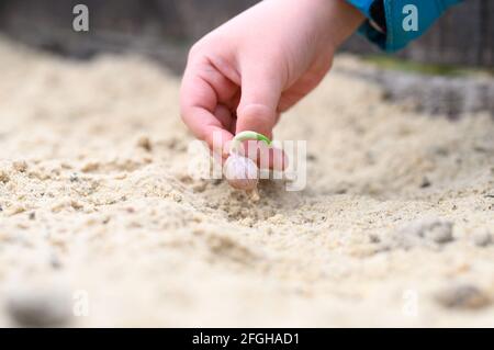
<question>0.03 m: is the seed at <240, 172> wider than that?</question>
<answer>No</answer>
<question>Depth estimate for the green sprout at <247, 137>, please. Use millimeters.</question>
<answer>Looks like 436 mm.</answer>
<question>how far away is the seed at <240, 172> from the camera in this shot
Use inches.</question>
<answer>About 17.2 in from the camera.</answer>
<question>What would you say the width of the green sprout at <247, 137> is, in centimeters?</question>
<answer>Just about 0.4 cm.</answer>
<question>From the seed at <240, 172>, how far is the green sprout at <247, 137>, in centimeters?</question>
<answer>1.7 cm</answer>
